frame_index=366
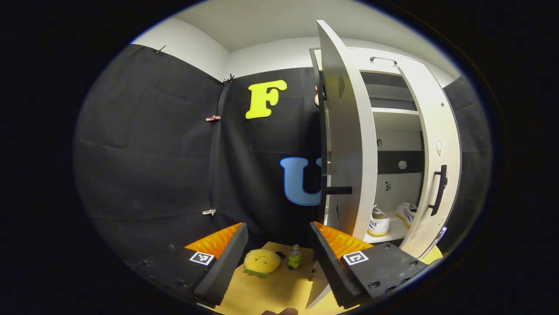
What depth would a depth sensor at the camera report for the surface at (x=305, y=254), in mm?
587
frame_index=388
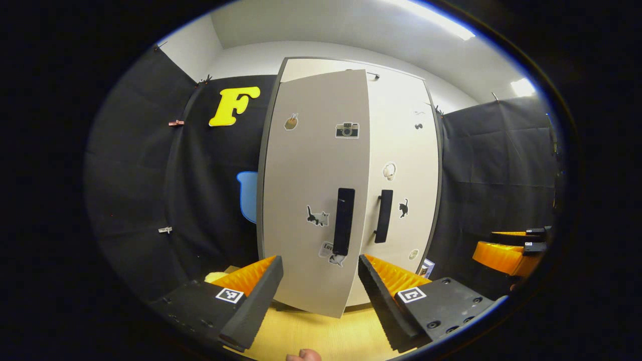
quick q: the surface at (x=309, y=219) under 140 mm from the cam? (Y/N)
N.
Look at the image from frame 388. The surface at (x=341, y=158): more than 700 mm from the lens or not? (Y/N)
N.
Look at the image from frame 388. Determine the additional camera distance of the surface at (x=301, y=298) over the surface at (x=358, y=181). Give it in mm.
54
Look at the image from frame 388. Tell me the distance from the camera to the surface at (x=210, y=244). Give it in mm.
726
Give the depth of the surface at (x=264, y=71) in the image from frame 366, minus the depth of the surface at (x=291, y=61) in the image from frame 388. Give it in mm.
506
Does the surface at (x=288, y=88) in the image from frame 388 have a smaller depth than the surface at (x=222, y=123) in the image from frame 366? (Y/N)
Y.
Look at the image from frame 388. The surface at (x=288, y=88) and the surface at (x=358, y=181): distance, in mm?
349
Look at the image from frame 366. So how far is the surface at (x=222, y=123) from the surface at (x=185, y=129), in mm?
289
